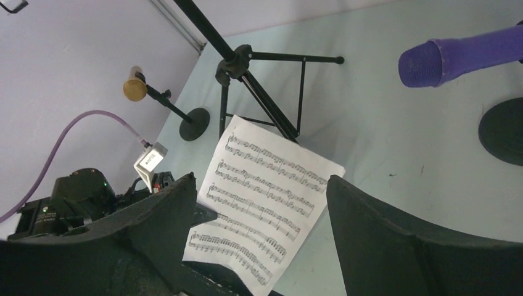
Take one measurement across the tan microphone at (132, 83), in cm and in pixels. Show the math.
Physical size ~ 4.6 cm
Opposite edges: (122, 87), (143, 81)
Apparent size = sqrt((143 - 122)**2 + (87 - 81)**2) = 22 px
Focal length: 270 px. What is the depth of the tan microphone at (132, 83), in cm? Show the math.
Depth = focal length * physical size / apparent size = 270 * 4.6 / 22 = 56.5 cm
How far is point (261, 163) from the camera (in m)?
0.45
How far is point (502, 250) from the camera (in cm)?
4.3
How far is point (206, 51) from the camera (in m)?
1.00
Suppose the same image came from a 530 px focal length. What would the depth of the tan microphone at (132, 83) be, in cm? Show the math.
Depth = focal length * physical size / apparent size = 530 * 4.6 / 22 = 110.8 cm
